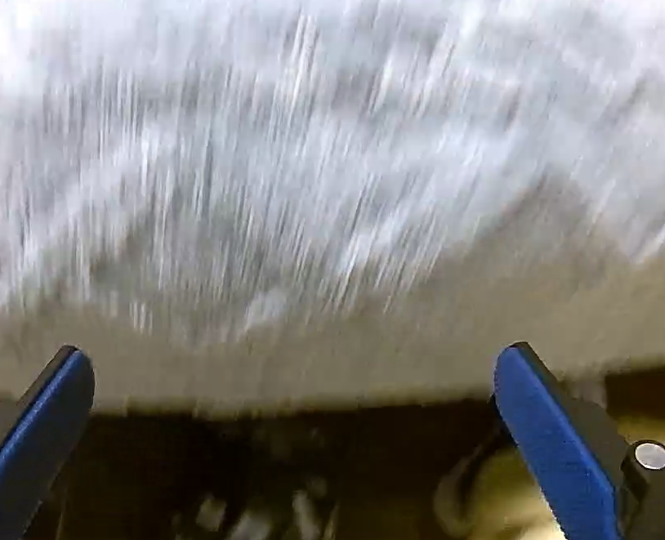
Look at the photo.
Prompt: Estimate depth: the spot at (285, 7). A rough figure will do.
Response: 5 inches

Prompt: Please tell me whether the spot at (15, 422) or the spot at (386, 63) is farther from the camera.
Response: The spot at (386, 63)

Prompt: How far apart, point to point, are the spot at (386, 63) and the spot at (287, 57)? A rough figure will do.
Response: 1 inch

